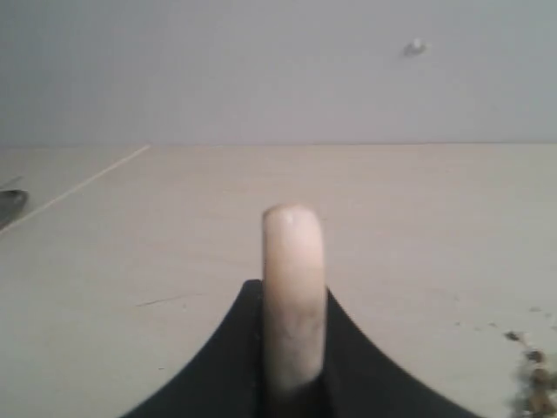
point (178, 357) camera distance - 33.5 cm.
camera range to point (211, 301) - 38.6 cm.
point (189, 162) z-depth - 71.3 cm.
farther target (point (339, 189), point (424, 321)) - Point (339, 189).
